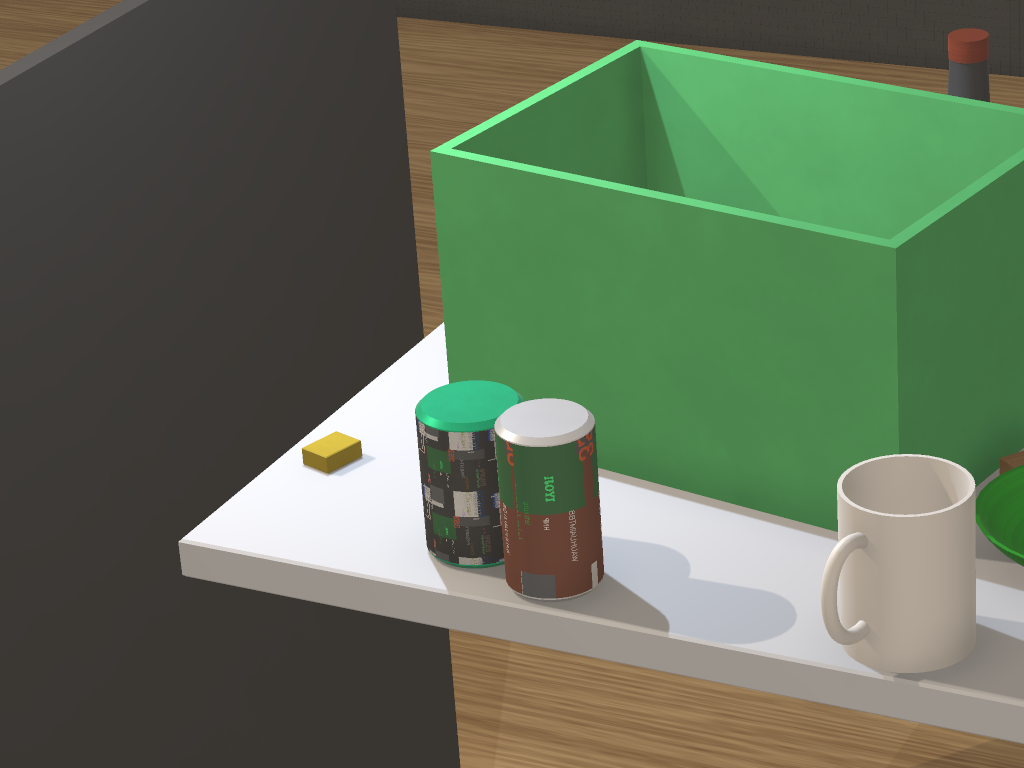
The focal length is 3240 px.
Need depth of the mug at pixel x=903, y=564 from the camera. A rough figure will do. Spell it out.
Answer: Seven feet.
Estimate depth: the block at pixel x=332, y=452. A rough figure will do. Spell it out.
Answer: Eight feet.
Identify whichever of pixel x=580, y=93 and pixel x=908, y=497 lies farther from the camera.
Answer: Pixel x=580, y=93.
